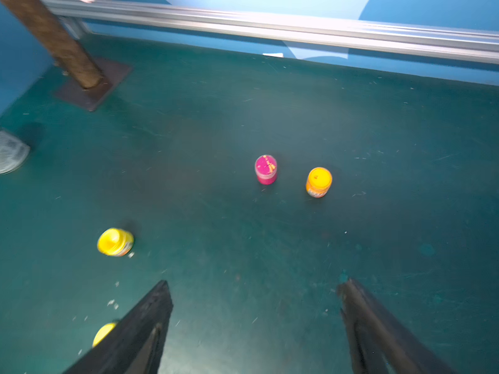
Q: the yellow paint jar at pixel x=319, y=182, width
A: Around 3.4 cm
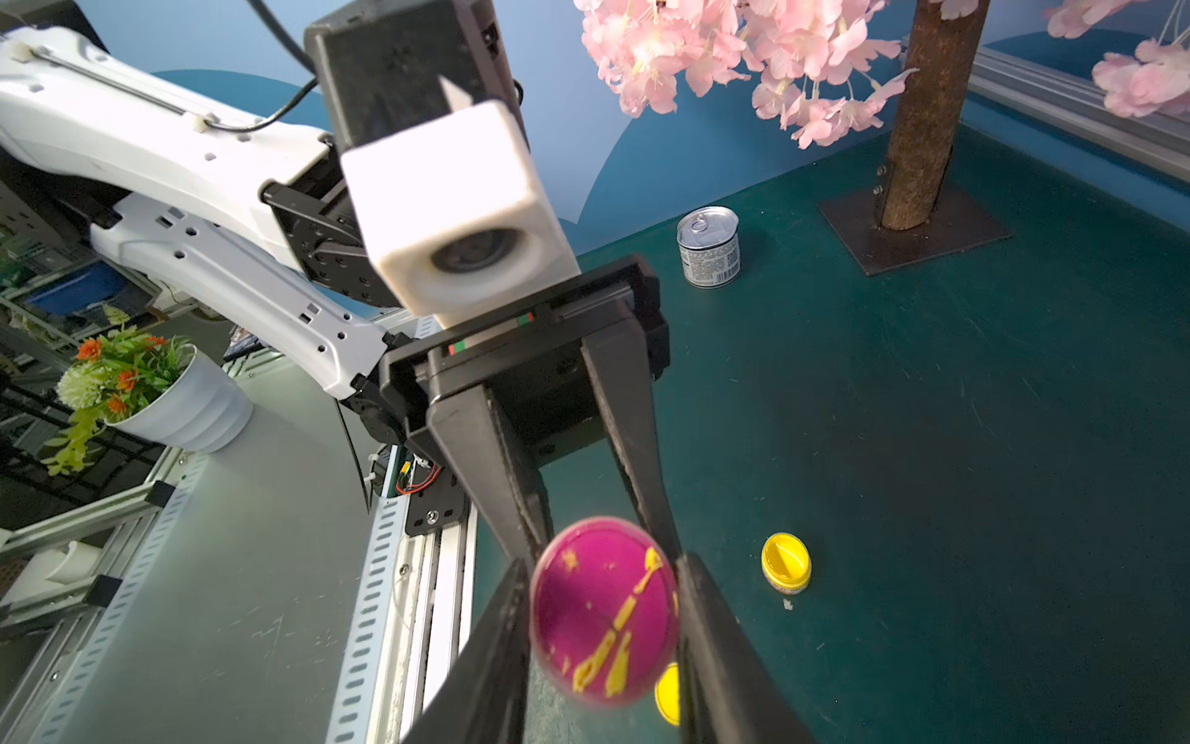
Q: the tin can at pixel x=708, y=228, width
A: Around 6.9 cm
